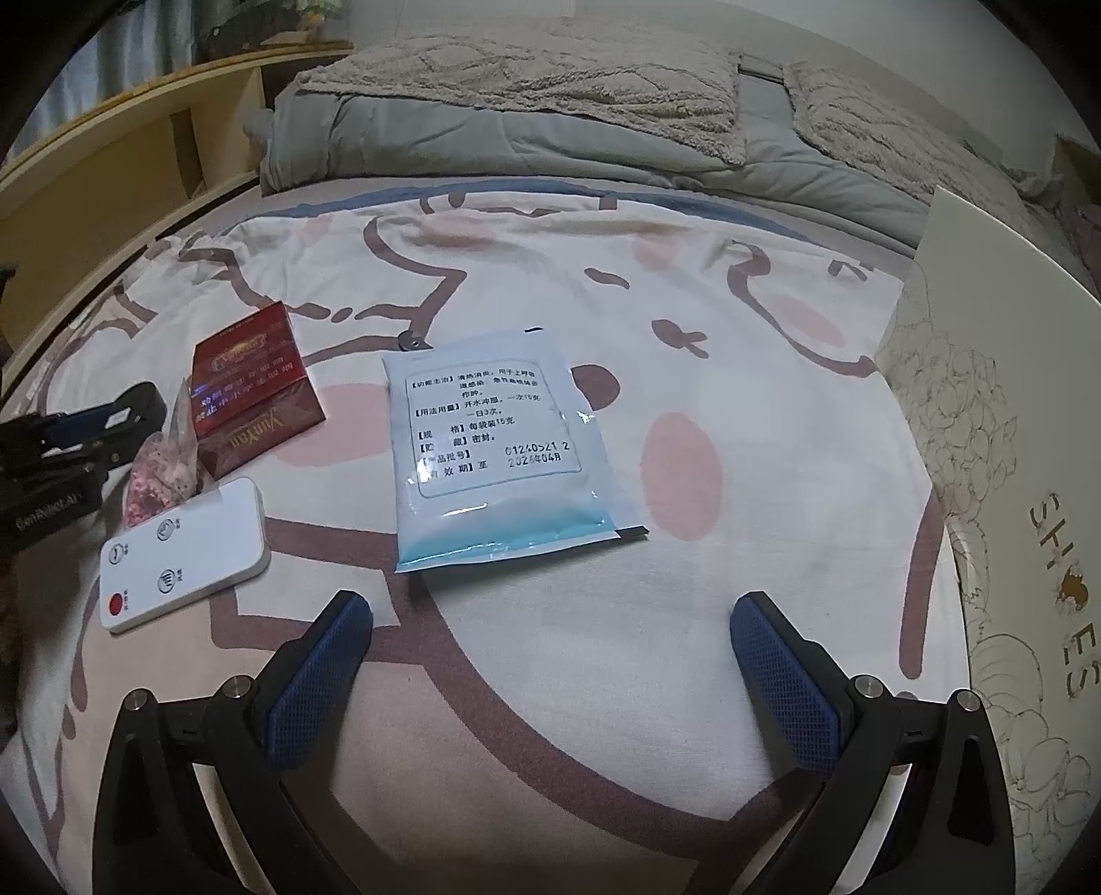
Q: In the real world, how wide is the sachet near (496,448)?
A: 6.6 centimeters
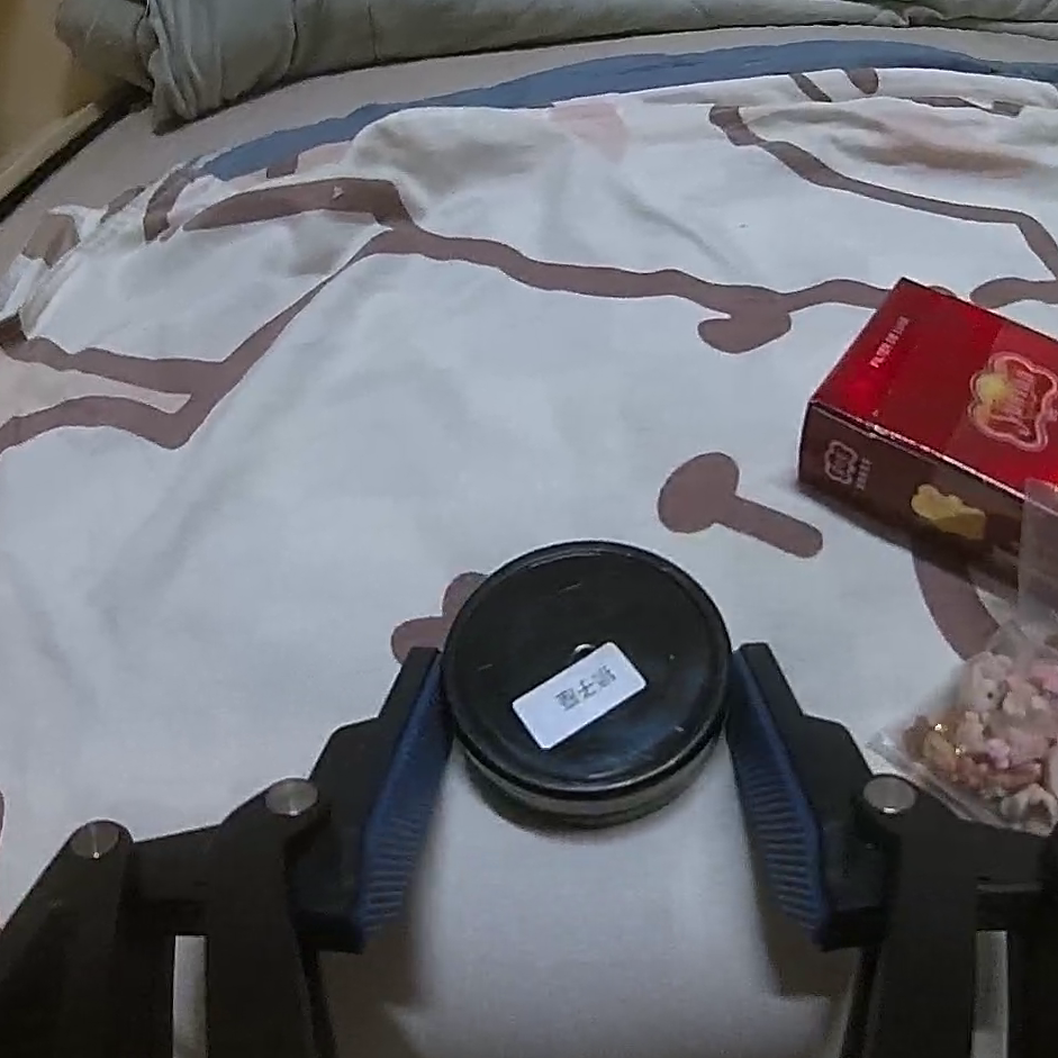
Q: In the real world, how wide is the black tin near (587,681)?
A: 4.4 centimeters
